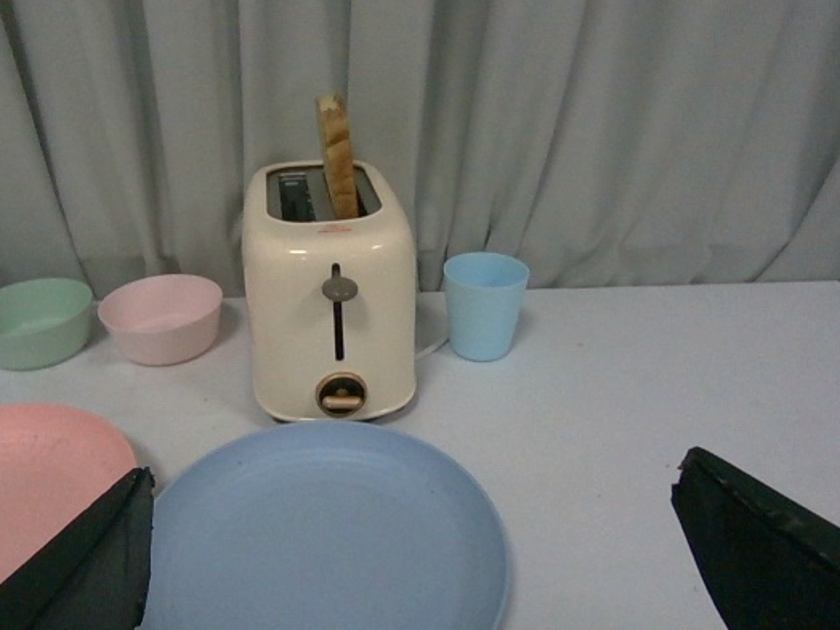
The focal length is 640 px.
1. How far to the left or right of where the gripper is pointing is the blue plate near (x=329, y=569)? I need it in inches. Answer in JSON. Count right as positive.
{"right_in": -0.5}
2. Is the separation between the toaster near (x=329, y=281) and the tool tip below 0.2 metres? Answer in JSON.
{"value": false}
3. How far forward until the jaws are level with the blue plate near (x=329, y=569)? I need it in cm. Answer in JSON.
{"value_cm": 18.7}
